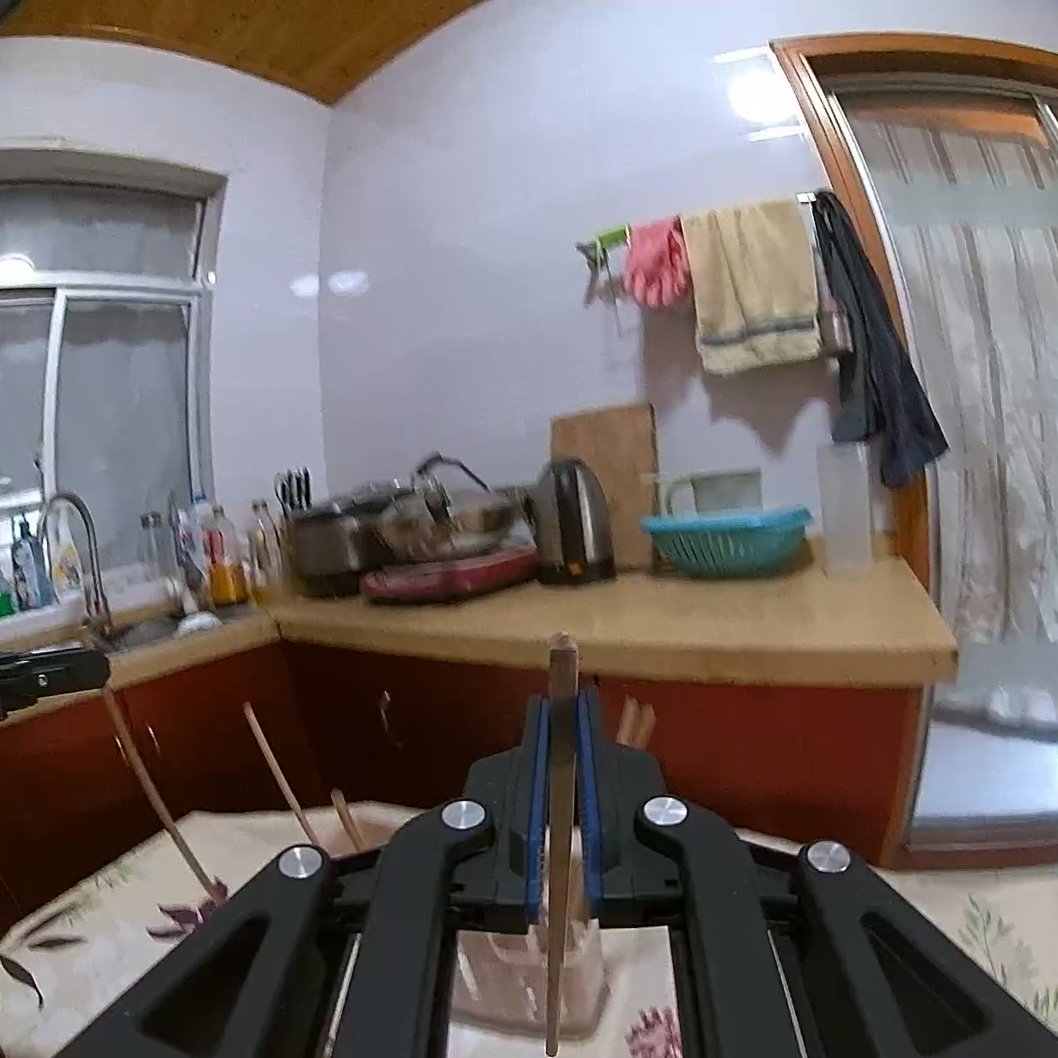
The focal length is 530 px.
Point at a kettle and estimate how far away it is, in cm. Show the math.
Pixel: (566, 510)
Edges: (533, 526), (607, 515)
Size in the image = √((607 − 533)² + (526 − 515)²) = 75 px
Physical size ≈ 14.0 cm
Distance from the camera = focal length × physical size ÷ size in the image = 530 × 14.0 ÷ 75 = 98.9 cm
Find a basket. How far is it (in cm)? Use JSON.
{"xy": [724, 545], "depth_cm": 81.0}
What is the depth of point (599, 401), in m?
1.16
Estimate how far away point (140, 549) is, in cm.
125.8
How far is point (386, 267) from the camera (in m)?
1.42
